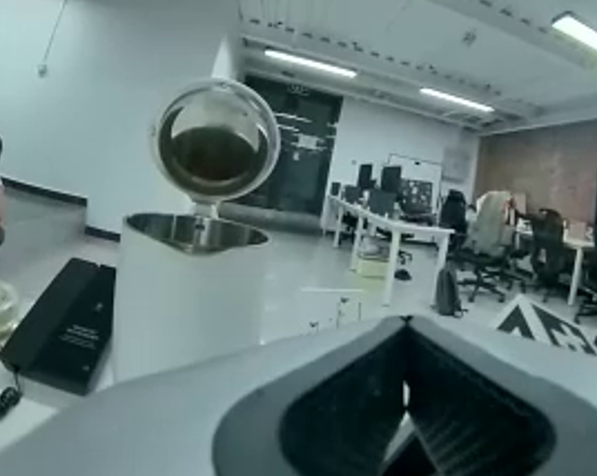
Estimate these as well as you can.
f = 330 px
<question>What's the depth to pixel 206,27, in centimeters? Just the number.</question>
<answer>326.2</answer>
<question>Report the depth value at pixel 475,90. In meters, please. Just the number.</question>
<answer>3.969</answer>
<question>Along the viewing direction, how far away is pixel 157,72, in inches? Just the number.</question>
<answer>131.1</answer>
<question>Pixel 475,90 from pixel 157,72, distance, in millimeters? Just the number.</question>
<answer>4094</answer>
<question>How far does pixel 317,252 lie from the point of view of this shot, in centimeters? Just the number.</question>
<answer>461.6</answer>
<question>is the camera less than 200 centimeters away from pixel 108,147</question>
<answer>No.</answer>
